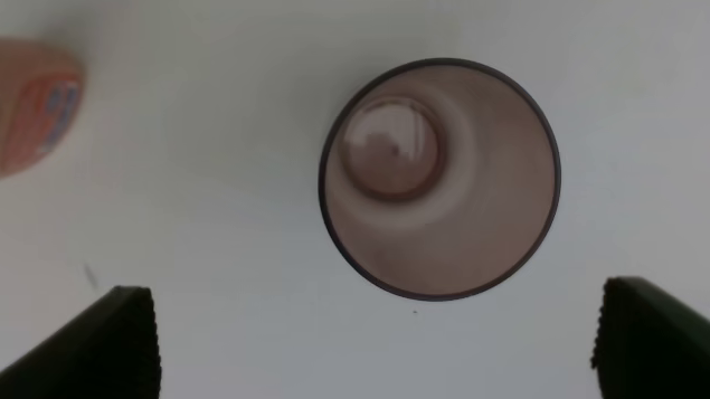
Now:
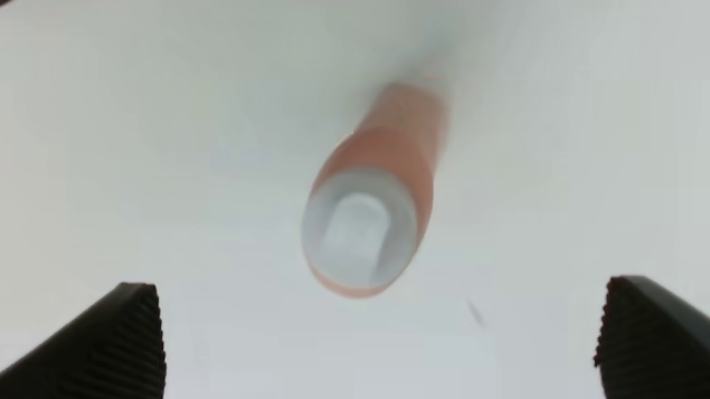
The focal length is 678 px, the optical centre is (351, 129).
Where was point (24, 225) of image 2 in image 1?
out of view
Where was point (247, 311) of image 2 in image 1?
out of view
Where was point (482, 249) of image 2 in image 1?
[92, 188]
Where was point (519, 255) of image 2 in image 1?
[127, 195]
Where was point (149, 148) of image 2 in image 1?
out of view
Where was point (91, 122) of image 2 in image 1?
out of view
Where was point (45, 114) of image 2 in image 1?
out of view
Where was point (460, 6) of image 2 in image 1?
out of view
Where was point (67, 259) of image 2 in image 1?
out of view
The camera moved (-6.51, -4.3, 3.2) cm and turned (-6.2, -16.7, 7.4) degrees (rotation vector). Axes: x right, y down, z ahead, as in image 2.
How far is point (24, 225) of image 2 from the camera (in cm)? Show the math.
Same point in image 1: out of view, so can't triangulate
Estimated depth ~ 28.5 cm
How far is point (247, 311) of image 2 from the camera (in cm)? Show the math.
Same point in image 1: out of view, so can't triangulate
Estimated depth ~ 27.0 cm
